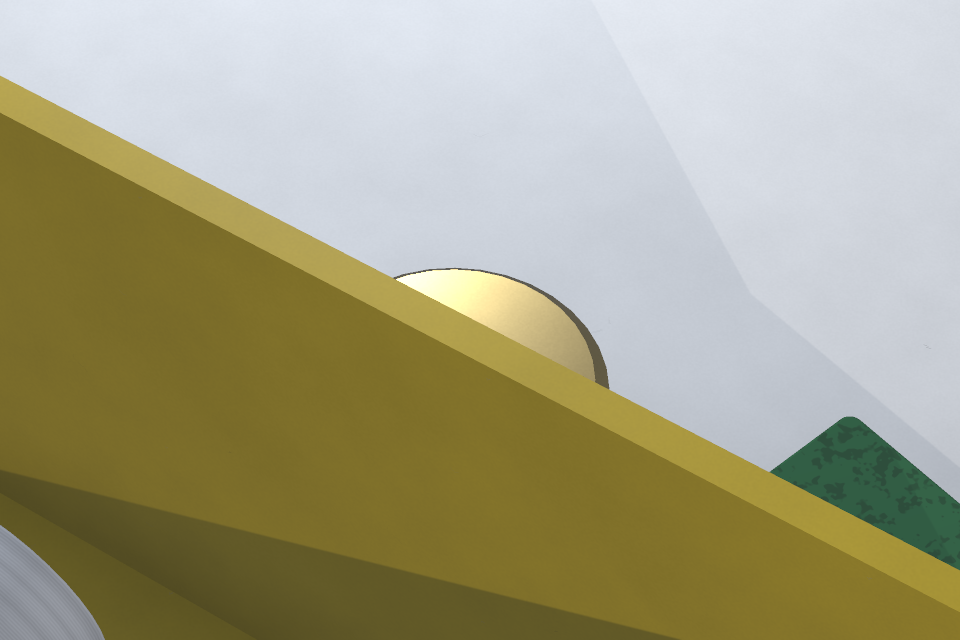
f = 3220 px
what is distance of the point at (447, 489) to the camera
From the lens, the point at (447, 489) is about 751mm away.
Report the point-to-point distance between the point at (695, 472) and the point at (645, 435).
The 3D distance between the point at (695, 472) and the point at (645, 435) comes to 14mm.
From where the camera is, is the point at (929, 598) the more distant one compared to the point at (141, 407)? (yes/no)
no
